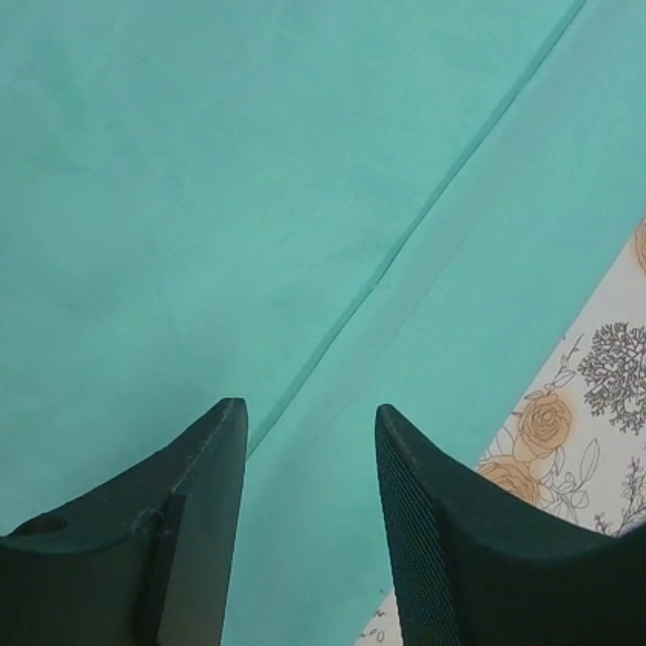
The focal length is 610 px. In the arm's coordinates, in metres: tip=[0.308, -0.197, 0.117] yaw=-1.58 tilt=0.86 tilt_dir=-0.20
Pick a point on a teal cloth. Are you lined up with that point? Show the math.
Teal cloth: at (136, 193)
Spot straight below the gripper: (256, 377)
Offset right in the picture ≈ -0.047 m
Offset up in the picture ≈ 0.072 m
Picture right, in the arm's axes = (cos(yaw), sin(yaw)) = (cos(-1.58), sin(-1.58)) = (-0.009, -1.000)
Picture up, in the arm's axes = (-sin(yaw), cos(yaw)) = (1.000, -0.009)
Move = offset right × picture right + offset up × picture up = -0.047 × (-0.009, -1.000) + 0.072 × (1.000, -0.009) = (0.072, 0.046) m
Goal = tip + move = (0.308, -0.197) + (0.072, 0.046) = (0.380, -0.151) m
Length of the move = √(0.072² + 0.046²) = 0.085 m
Lined up (within 0.02 m)? 0.085 ≥ 0.02, so no
